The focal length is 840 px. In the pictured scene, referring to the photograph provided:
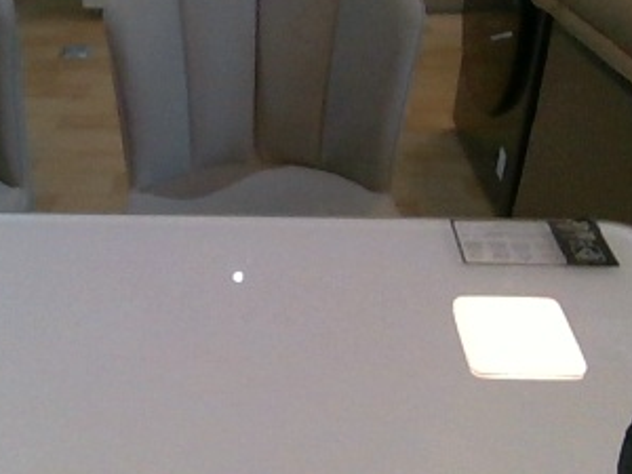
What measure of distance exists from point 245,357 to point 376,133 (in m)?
0.722

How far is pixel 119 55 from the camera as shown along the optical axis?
1.208m

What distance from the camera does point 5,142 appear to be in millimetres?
1324

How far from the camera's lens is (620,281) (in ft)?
2.550

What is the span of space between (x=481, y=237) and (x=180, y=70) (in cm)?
64.4

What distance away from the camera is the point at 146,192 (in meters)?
1.361

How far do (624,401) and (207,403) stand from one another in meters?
0.306

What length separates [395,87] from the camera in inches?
49.38

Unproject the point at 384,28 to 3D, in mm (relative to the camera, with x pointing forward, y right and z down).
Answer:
(1212, 94, -295)

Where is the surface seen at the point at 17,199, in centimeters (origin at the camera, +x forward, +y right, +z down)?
(134.3, -49.4, -6.4)

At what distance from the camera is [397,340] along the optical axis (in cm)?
68.2

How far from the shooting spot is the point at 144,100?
4.161 ft

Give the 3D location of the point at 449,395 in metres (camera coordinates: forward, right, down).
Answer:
(0.634, 0.097, 0.117)

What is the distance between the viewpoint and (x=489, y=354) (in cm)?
67.5

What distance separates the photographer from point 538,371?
0.664 meters
